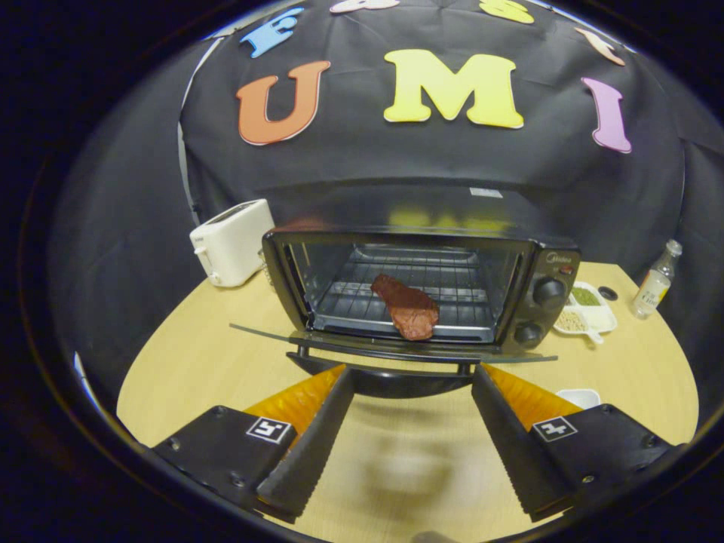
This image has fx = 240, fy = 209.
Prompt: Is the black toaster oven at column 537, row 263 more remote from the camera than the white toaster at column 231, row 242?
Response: Nope.

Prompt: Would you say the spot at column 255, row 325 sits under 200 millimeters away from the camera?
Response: Nope.

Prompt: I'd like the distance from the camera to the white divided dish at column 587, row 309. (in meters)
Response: The depth is 0.277 meters.

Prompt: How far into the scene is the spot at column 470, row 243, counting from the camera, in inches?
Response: That's 7.7 inches.

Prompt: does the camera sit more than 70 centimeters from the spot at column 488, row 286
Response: Nope.

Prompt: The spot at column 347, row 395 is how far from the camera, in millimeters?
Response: Roughly 132 millimeters from the viewpoint.

